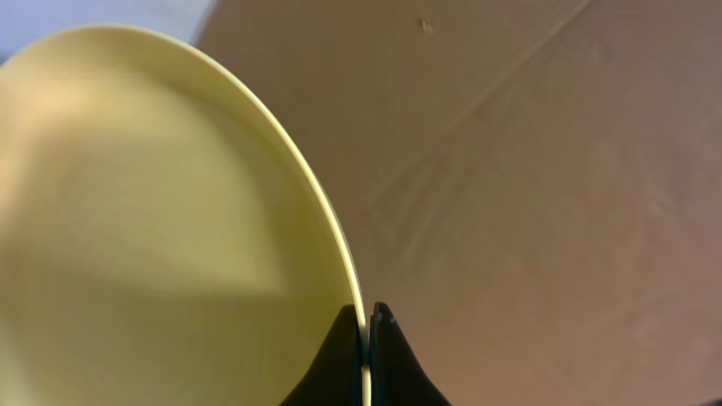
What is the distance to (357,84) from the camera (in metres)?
0.48

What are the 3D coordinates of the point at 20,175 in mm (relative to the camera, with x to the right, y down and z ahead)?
(-136, -10, 146)

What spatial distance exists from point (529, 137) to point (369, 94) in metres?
0.20

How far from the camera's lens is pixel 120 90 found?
0.13m

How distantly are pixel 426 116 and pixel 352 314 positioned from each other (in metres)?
0.40

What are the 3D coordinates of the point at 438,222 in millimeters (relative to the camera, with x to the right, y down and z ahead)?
(105, 28, 477)

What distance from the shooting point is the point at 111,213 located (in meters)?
0.14

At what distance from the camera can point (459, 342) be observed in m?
0.50

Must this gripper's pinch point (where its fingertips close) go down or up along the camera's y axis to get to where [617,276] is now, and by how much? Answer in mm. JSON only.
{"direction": "down", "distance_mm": 49}

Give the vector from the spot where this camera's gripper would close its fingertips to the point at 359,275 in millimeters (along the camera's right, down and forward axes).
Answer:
(3, 77, 456)

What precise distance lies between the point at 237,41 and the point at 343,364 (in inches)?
23.12

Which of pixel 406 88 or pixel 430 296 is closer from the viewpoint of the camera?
pixel 406 88

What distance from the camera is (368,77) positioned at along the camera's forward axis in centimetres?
47.5

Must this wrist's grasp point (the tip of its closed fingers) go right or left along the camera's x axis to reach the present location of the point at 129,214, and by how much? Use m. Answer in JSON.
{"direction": "left", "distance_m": 0.084}

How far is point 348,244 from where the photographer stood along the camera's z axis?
21.52 inches

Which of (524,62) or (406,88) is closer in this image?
(524,62)

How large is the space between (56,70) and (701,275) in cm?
52.9

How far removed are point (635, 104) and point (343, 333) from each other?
414 millimetres

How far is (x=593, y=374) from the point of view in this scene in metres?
0.44

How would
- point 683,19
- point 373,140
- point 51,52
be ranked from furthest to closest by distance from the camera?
1. point 373,140
2. point 683,19
3. point 51,52

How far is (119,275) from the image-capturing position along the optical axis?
0.14 meters

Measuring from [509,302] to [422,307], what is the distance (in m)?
0.12

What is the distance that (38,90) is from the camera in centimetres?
13.4

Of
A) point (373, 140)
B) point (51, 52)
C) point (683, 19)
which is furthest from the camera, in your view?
point (373, 140)

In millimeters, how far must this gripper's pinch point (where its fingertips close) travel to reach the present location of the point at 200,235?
66

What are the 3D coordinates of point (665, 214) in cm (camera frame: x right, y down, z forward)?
(31.2, 1.4, 36.8)

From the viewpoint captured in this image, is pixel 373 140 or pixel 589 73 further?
pixel 373 140
